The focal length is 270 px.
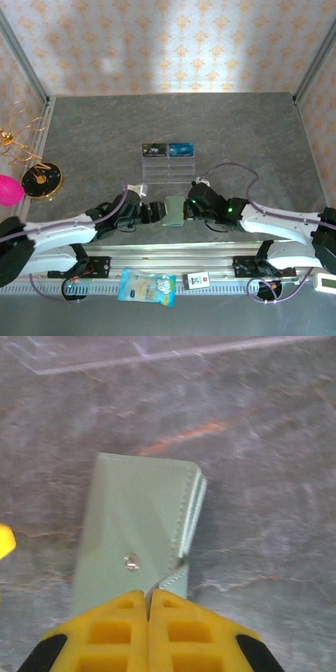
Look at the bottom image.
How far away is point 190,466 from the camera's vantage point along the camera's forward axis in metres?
0.125

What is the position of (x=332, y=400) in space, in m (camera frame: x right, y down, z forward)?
(0.075, -0.048, 0.129)

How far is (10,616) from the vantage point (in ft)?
0.677

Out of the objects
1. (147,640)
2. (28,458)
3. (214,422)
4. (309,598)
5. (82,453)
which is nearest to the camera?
(147,640)

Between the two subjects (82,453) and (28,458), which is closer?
(82,453)

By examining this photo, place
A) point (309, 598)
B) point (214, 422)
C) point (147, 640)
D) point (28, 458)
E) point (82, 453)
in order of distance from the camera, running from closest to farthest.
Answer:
point (147, 640)
point (309, 598)
point (214, 422)
point (82, 453)
point (28, 458)

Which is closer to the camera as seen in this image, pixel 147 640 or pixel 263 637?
pixel 147 640

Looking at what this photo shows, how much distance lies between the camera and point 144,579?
0.433 feet

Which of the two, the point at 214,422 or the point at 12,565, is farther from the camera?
the point at 12,565

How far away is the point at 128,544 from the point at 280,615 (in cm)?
8.0

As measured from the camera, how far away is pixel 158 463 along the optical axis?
0.438 feet

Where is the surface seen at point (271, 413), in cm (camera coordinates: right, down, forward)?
(5.1, -4.5, 13.9)

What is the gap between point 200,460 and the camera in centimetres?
15.2

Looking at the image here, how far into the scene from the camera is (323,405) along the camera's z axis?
0.427 ft

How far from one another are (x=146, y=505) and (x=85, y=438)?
0.272 ft

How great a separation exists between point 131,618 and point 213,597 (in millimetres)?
84

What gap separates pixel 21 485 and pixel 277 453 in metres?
0.185

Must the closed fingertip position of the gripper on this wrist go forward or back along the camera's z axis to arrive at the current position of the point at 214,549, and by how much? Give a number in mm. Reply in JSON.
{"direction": "forward", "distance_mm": 53}

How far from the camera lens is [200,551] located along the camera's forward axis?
149mm

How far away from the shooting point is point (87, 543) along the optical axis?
155 millimetres

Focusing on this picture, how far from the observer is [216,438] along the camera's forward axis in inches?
5.88

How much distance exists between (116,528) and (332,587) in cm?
10.4

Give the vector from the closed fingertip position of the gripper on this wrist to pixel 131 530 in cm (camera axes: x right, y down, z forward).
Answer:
(-1.3, -2.1, 4.4)

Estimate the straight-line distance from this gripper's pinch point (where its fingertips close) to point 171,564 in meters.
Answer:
0.034

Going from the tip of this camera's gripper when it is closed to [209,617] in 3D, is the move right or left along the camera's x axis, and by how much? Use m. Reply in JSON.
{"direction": "right", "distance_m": 0.016}

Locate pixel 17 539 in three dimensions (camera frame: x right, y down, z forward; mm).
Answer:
(-119, 28, 208)
